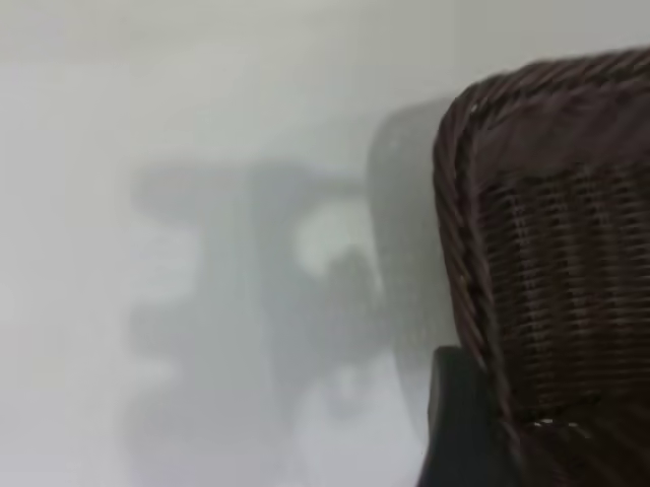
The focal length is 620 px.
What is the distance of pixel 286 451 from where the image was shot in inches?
13.47

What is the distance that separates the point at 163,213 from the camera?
1.079ft

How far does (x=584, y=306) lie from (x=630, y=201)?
6.3 cm

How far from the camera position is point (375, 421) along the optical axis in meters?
0.348

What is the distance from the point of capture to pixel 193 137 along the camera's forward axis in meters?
0.329

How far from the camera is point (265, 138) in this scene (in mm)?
334

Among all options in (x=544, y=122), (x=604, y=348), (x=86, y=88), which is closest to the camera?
(x=544, y=122)

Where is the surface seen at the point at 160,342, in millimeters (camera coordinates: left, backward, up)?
(91, -331, -49)

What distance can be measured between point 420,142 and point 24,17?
0.214 m

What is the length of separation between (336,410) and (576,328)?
0.138 m

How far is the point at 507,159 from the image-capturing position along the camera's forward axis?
0.313 meters

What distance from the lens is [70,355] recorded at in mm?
326

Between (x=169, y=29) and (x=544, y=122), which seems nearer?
(x=544, y=122)

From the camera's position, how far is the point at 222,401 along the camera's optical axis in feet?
1.105

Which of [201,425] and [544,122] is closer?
[544,122]

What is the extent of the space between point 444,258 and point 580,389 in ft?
0.471

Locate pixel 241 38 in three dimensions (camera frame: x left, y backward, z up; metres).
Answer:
(0.048, -0.330, 0.112)

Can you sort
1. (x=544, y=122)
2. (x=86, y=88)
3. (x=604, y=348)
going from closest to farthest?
1. (x=544, y=122)
2. (x=86, y=88)
3. (x=604, y=348)

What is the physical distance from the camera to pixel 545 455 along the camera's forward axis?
1.002 feet

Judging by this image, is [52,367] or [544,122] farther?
[52,367]

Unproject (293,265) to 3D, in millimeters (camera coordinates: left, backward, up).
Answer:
(21, -339, -8)

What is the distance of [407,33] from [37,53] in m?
0.192

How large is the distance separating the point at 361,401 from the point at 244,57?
0.648 feet
